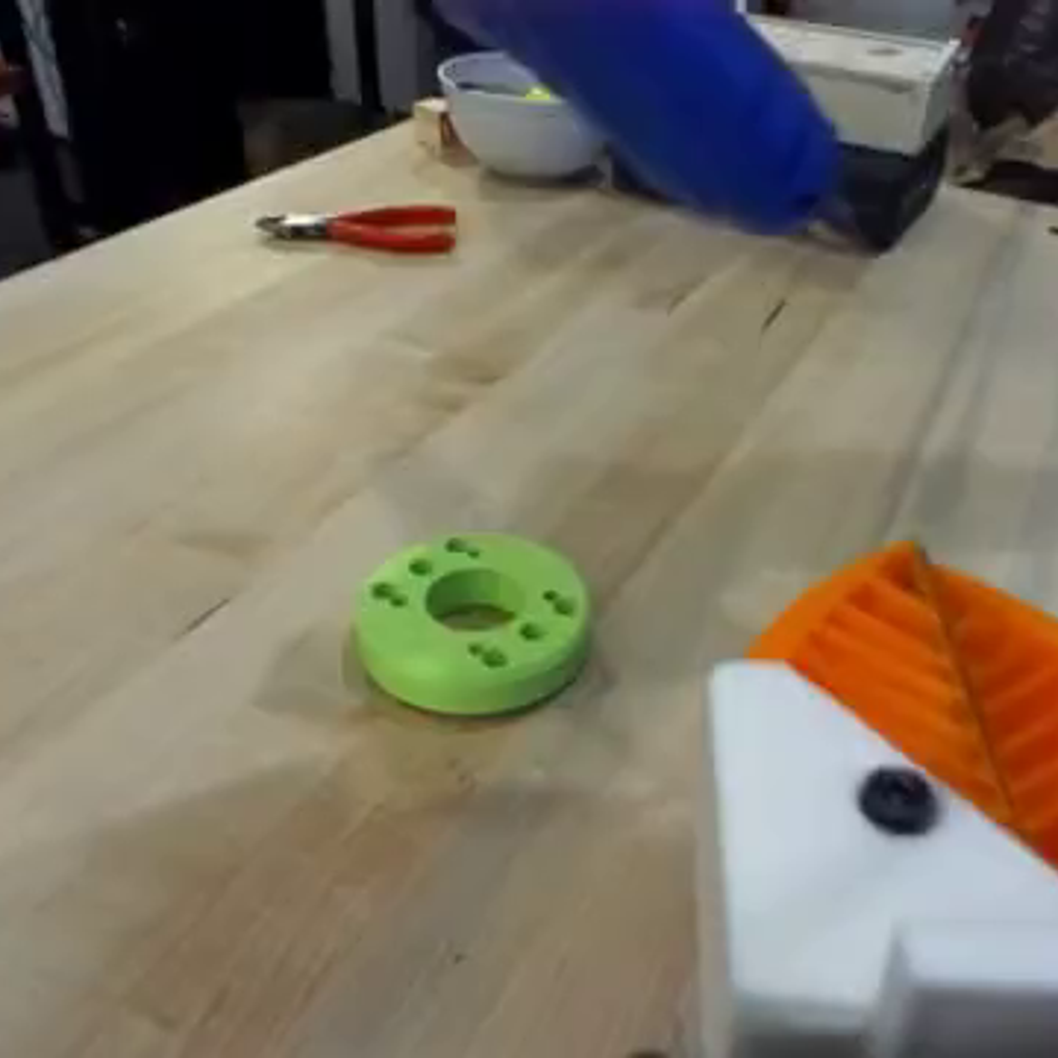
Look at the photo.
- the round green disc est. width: 84 mm
